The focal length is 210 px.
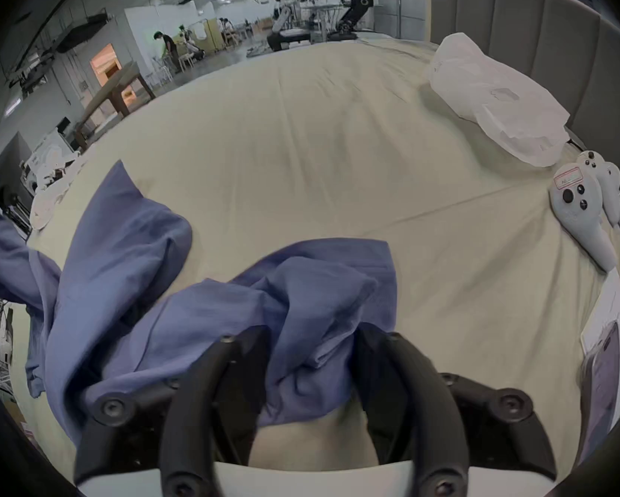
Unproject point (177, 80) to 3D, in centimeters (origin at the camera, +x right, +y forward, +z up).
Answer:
(-313.7, 323.6, 382.3)

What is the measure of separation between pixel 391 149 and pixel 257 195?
0.12 metres

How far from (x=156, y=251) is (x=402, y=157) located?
218 millimetres

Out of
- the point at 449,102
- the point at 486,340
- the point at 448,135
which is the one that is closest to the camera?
the point at 486,340

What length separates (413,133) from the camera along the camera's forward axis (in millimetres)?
170

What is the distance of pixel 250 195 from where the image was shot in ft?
0.53

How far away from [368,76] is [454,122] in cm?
16.8

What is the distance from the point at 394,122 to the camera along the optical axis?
183 mm

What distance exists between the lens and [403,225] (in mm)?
128

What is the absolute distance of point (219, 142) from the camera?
21.3 centimetres

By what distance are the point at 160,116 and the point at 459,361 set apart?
633mm

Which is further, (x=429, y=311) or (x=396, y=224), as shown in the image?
(x=396, y=224)

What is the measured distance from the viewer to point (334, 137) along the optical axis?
0.18 meters

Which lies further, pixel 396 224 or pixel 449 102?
pixel 449 102

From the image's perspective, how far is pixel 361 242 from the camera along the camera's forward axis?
12.6 centimetres

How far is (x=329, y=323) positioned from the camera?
4.02 inches

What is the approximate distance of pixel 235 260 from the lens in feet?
0.45

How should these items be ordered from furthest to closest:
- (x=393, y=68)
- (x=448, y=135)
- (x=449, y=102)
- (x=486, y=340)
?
1. (x=393, y=68)
2. (x=449, y=102)
3. (x=448, y=135)
4. (x=486, y=340)

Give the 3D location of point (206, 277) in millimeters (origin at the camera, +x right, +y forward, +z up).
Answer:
(-71, 134, -20)

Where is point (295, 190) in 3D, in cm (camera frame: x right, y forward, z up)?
(-1.1, 15.6, 4.3)

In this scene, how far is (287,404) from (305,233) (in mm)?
100

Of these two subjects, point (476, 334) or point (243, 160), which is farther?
point (243, 160)

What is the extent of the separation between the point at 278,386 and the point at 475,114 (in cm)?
29.8
